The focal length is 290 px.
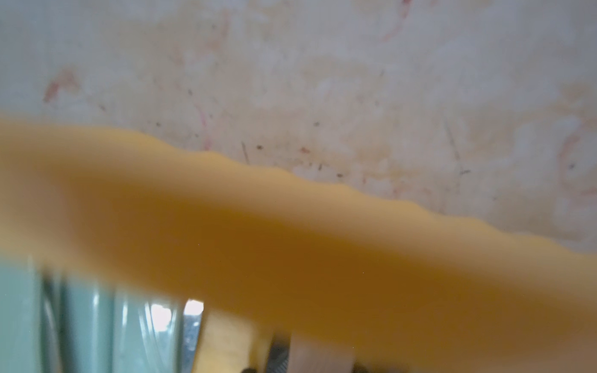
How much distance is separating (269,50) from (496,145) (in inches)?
2.34

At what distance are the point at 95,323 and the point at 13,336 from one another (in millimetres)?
24

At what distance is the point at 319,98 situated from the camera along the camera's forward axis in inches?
2.86

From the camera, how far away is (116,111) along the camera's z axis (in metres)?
0.081

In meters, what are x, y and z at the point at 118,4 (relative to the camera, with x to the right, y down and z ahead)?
(-0.044, -0.042, 0.075)

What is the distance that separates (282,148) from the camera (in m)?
0.077

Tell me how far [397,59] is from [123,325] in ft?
0.327

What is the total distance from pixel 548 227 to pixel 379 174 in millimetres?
45

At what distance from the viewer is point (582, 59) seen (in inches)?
2.49

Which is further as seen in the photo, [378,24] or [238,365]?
[238,365]

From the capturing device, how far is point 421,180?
74mm

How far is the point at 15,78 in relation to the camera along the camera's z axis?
83 mm

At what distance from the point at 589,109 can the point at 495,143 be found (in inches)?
0.79

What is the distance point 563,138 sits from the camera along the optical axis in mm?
67

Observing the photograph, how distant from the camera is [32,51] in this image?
81 millimetres

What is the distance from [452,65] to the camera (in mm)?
67

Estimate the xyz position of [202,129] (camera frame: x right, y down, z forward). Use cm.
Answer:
(-2.6, -1.4, 7.9)

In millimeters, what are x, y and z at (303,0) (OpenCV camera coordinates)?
(1, -40, 68)

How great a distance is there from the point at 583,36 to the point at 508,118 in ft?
0.064

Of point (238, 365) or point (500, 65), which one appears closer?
point (500, 65)
